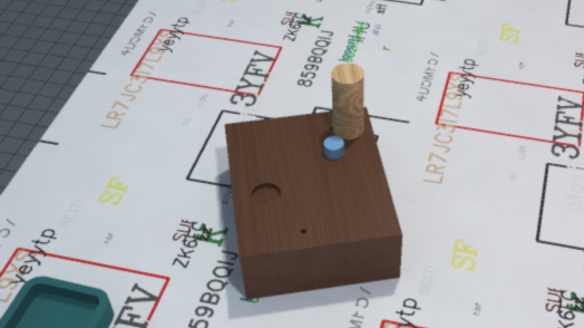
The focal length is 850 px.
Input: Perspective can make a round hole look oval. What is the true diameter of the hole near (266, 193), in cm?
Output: ~2.4 cm
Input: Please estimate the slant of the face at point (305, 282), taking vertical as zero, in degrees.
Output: ~0°
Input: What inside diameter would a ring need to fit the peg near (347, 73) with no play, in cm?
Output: ~2.8 cm
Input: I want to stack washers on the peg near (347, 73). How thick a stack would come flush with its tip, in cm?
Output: ~6.2 cm
